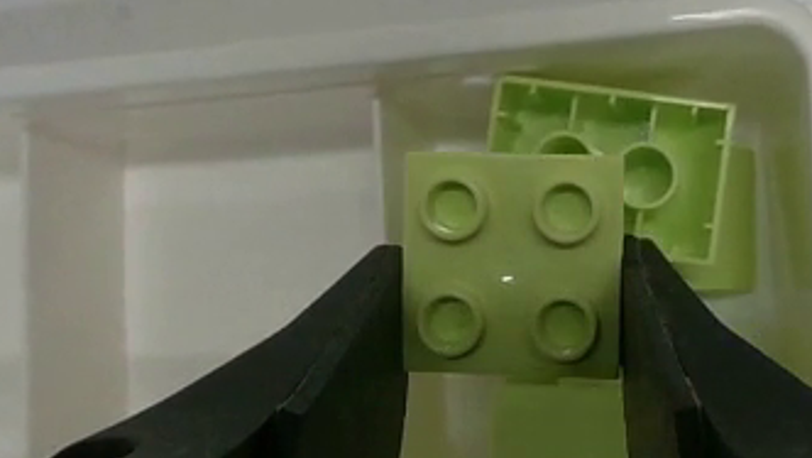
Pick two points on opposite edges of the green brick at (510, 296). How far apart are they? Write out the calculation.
Physical size ~ 3.1 cm
Edges: (508, 375), (515, 157)
Size in pixels = sqrt((515 - 508)**2 + (375 - 157)**2) = 218 px
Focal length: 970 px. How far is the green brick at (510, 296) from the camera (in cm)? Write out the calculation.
Depth = focal length * physical size / size in pixels = 970 * 3.1 / 218 = 13.8 cm
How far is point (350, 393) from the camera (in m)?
0.10
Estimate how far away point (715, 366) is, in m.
0.09
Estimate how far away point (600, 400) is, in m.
0.16
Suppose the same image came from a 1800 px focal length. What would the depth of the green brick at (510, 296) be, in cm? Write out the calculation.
Depth = focal length * physical size / size in pixels = 1800 * 3.1 / 218 = 25.6 cm
